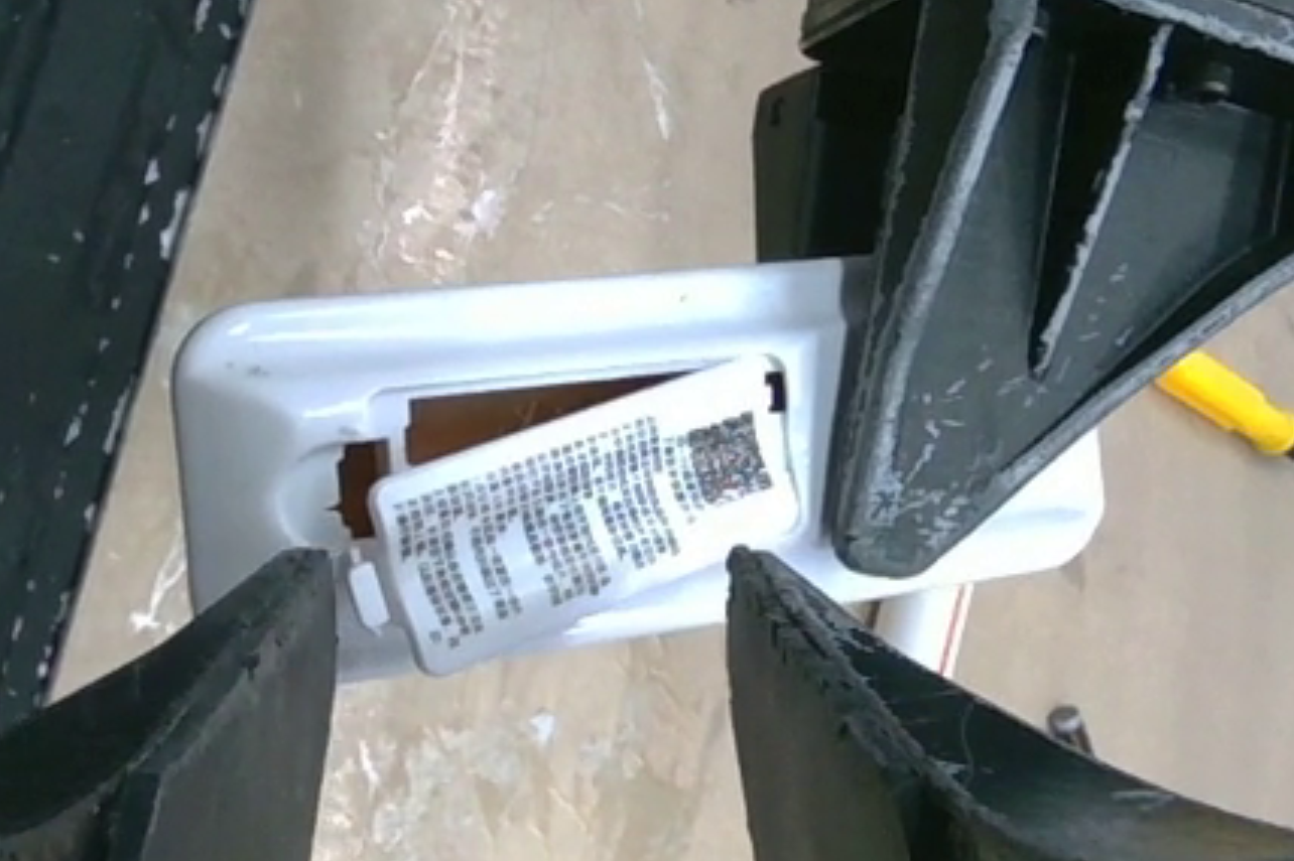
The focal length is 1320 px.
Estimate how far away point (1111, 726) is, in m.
0.467
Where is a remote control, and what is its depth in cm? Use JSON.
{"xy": [258, 376], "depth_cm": 15.7}
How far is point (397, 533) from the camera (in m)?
0.154
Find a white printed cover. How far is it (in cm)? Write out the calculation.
Location: (572, 512)
Opposite edges: (384, 586), (784, 445)
Apparent size = sqrt((784 - 384)^2 + (586 - 445)^2) = 424 px
Physical size: about 5.5 cm
Distance from the camera = focal length * physical size / apparent size = 1320 * 5.5 / 424 = 17.1 cm
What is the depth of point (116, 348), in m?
0.288
